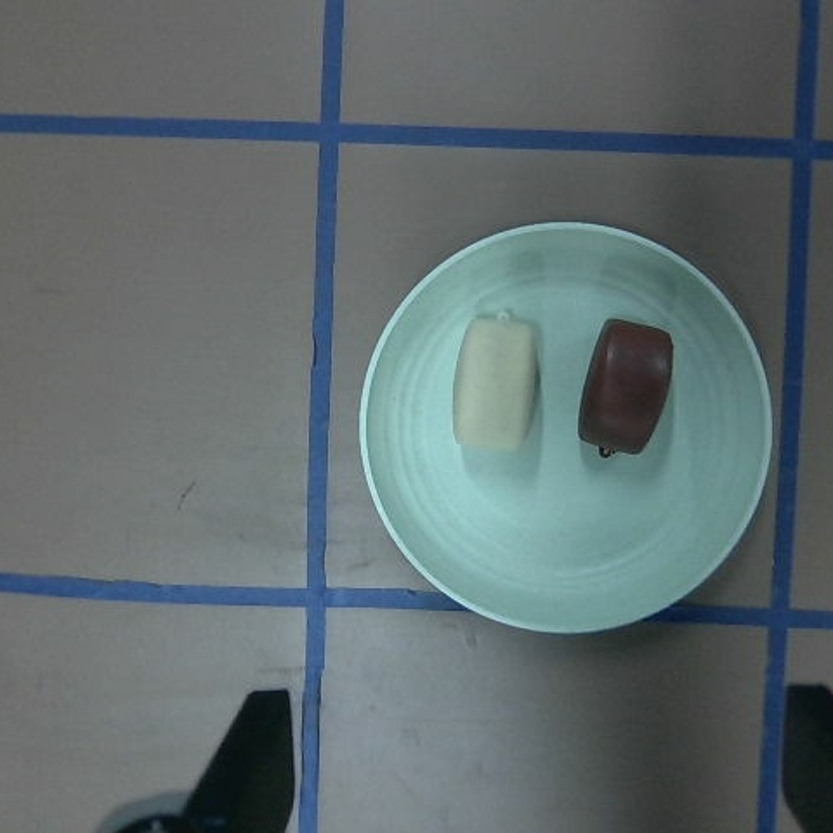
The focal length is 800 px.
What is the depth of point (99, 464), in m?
0.425
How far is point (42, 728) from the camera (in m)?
0.431
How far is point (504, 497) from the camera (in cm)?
41.8
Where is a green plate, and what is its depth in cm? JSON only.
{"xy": [547, 537], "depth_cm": 41.8}
